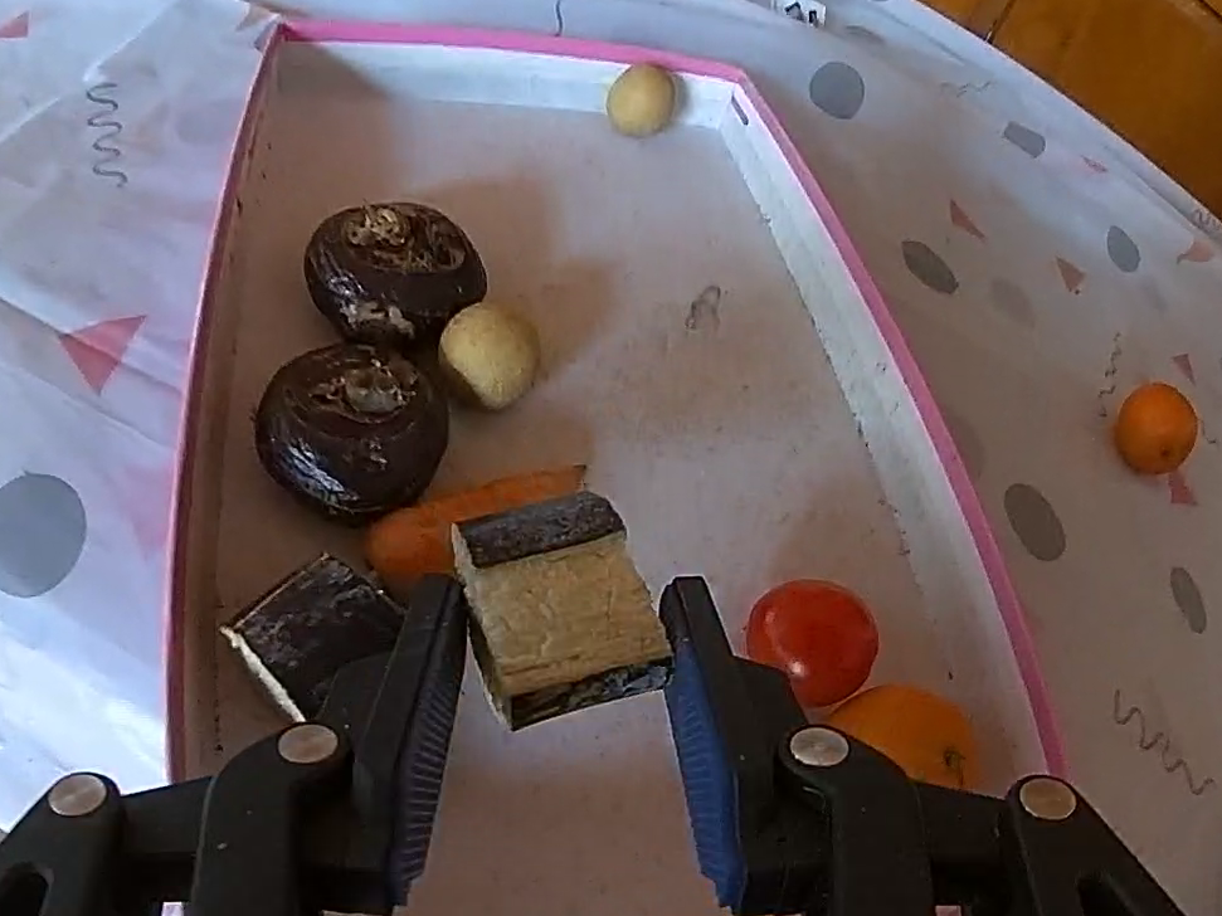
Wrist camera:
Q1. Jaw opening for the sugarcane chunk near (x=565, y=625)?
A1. The span of the sugarcane chunk near (x=565, y=625) from edge to edge is 1.0 inches.

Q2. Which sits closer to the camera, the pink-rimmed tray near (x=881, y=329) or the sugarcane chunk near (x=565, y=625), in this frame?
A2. Of the pink-rimmed tray near (x=881, y=329) and the sugarcane chunk near (x=565, y=625), the shallower in depth is the sugarcane chunk.

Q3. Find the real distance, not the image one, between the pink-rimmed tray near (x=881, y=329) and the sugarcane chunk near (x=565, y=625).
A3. The distance from the pink-rimmed tray near (x=881, y=329) to the sugarcane chunk near (x=565, y=625) is 6.2 inches.

